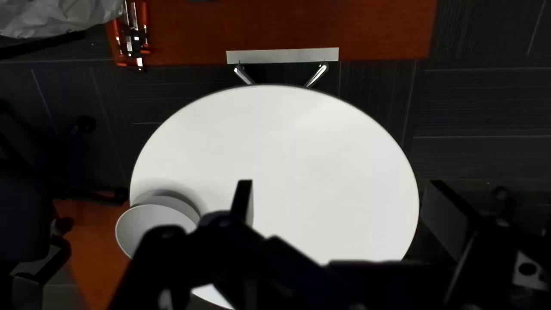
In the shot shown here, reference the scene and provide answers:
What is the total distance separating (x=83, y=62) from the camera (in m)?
1.26

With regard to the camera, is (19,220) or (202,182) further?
(19,220)

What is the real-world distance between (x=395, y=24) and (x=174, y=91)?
0.90m

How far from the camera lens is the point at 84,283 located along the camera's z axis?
74.63 inches

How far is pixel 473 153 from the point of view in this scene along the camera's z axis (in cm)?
144.1

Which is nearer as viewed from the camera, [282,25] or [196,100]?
[196,100]

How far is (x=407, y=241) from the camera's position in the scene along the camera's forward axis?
69.4 cm

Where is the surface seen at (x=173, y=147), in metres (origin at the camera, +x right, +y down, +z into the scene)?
(-0.197, -0.016, 0.595)

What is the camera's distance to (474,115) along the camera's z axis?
135.5 centimetres

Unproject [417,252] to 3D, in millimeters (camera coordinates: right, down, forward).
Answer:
(776, 539, 1755)

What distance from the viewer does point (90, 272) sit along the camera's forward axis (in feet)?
6.05

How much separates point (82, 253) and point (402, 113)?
1829 mm

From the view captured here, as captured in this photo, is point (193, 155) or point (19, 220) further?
point (19, 220)

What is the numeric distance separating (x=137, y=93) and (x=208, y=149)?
0.89 m

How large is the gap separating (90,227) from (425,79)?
5.834ft

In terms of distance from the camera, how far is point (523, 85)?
1286 millimetres

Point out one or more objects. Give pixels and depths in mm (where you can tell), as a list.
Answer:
- table (301, 146): 588 mm
- bowl (149, 221)

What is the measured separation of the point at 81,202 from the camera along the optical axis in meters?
1.59
